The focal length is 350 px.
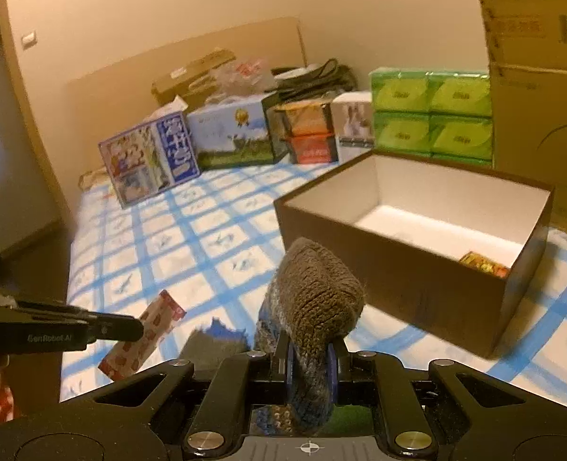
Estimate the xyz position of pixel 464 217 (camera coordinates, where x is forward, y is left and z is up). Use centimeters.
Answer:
(54.3, -30.4, 2.5)

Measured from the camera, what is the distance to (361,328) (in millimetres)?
422

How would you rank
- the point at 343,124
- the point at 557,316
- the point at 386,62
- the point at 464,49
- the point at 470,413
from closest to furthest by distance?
1. the point at 470,413
2. the point at 557,316
3. the point at 343,124
4. the point at 464,49
5. the point at 386,62

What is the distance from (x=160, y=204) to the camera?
3.206 ft

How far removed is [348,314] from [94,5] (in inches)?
79.03

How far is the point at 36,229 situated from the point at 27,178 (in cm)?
45.2

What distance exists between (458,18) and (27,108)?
1.99m

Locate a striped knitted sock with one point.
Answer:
[317,299]

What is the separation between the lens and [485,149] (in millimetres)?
584

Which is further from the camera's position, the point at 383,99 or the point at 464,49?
the point at 464,49

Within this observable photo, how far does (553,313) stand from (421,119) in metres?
0.46

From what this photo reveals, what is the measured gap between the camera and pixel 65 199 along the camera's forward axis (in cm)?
168.8

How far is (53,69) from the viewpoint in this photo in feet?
4.61

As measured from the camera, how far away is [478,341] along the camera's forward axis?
0.33 meters

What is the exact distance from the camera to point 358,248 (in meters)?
0.41

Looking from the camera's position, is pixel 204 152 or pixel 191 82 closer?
pixel 204 152

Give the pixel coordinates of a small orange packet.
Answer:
(486, 262)

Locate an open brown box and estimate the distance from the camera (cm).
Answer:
[405, 265], 36.7 cm

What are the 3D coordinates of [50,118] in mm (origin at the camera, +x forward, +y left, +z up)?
(1497, 1219, 597)

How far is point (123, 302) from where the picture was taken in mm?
590
